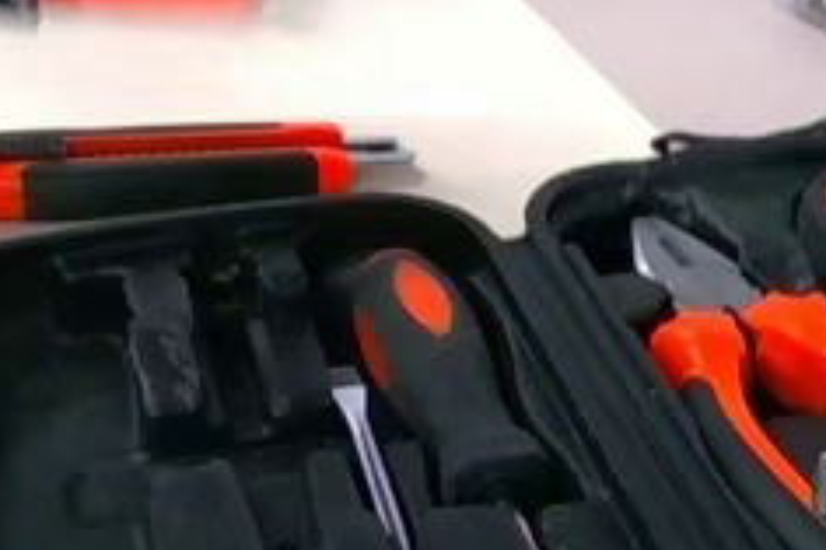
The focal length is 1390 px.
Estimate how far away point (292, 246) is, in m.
0.34
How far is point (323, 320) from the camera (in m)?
0.34
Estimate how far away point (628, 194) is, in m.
0.35
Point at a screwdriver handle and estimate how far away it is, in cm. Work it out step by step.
Location: (425, 348)
Endpoints: (396, 407), (493, 357)
Size in the image = √((493 − 396)² + (407 − 357)²) = 109 px
Physical size ≈ 2.4 cm
Depth = focal length × physical size ÷ size in the image = 1390 × 2.4 ÷ 109 = 30.6 cm
